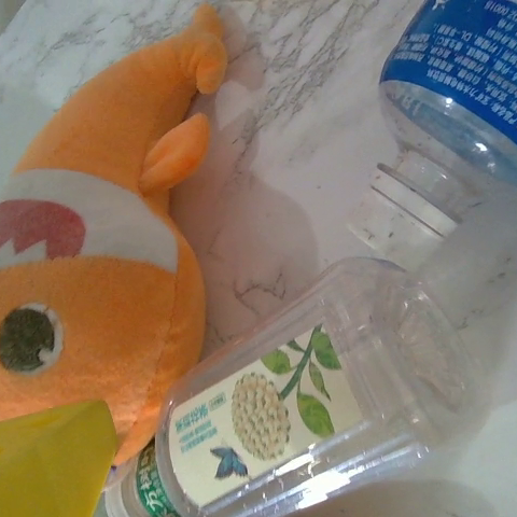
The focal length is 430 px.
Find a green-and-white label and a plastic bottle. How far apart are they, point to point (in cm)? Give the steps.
Green-and-white label: pixel (288, 401), depth ≈ 11.4 cm
Plastic bottle: pixel (500, 91), depth ≈ 10.0 cm
Difference in the image plane ≈ 9.4 cm
Depth difference = 11.4 − 10.0 = 1.4 cm
Straight-line distance = √(difference in the image plane² + depth difference²) = √(9.4² + 1.4²) = 9.5 cm
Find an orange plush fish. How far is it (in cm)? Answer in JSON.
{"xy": [91, 293], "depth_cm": 14.5}
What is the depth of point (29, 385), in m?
0.14
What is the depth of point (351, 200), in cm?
18.4
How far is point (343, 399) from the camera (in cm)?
10.5
